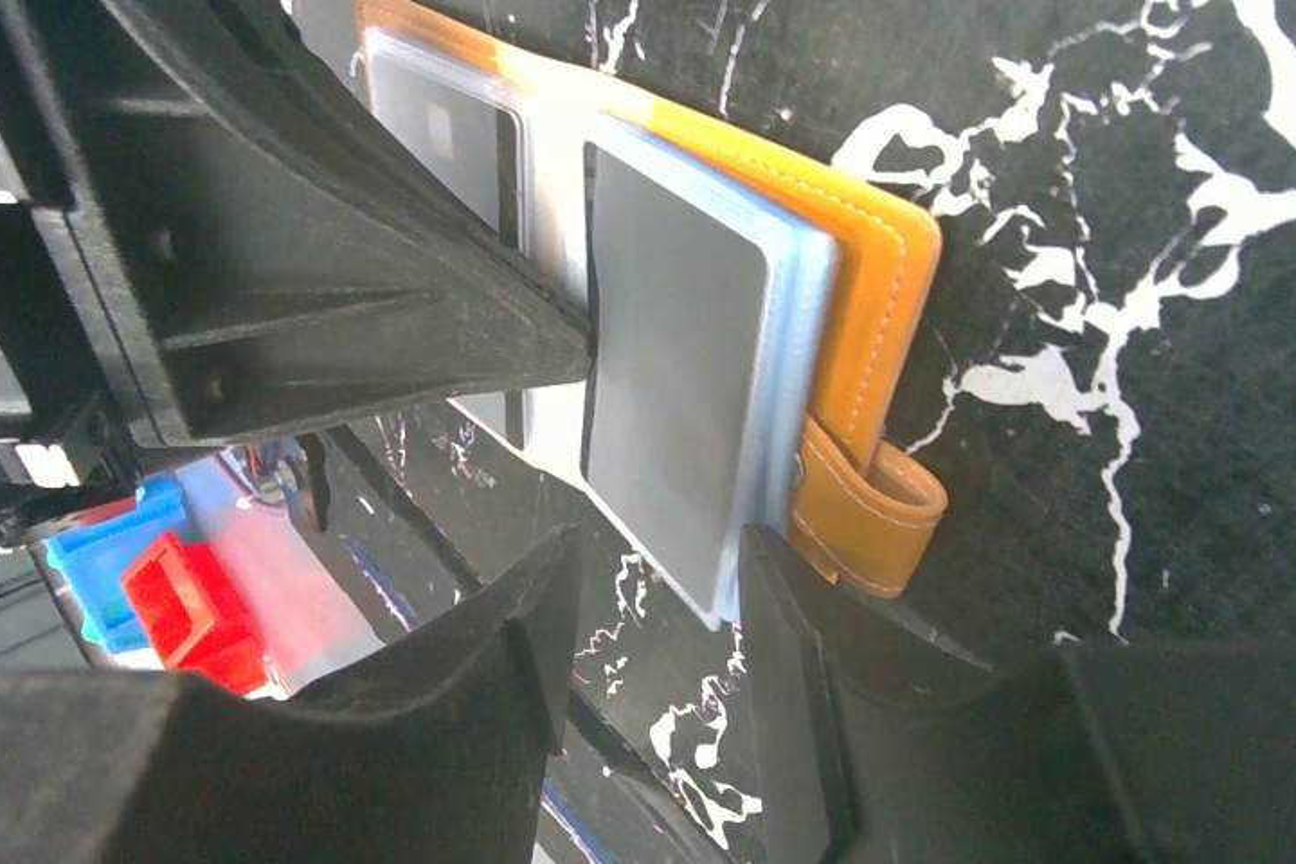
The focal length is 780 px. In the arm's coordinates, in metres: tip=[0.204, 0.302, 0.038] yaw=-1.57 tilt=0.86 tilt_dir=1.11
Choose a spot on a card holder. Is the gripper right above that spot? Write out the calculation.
Card holder: at (872, 499)
Going straight down, the gripper lands at: (699, 515)
Gap right in the picture ~ 0.035 m
Gap up in the picture ~ 0.020 m
Picture right, in the arm's axes = (cos(yaw), sin(yaw)) = (cos(-1.57), sin(-1.57)) = (0.001, -1.000)
Picture up, in the arm's axes = (-sin(yaw), cos(yaw)) = (1.000, 0.001)
Move = gap right * picture right + gap up * picture up = 0.035 * (0.001, -1.000) + 0.020 * (1.000, 0.001) = (0.020, -0.035) m
Goal = tip + move = (0.204, 0.302) + (0.020, -0.035) = (0.224, 0.267) m
Length of the move = sqrt(0.020**2 + (-0.035)**2) = 0.040 m
Lined up (within 0.02 m)? 0.040 >= 0.02, so no
